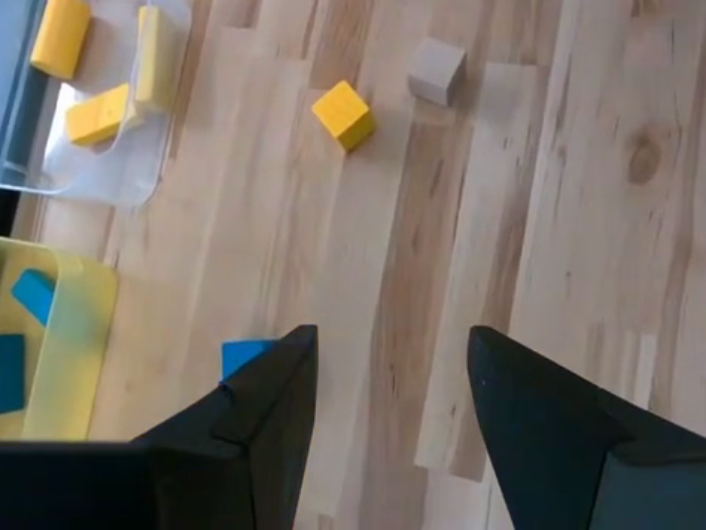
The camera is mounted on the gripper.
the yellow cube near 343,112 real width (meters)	0.038
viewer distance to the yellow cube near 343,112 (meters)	0.320
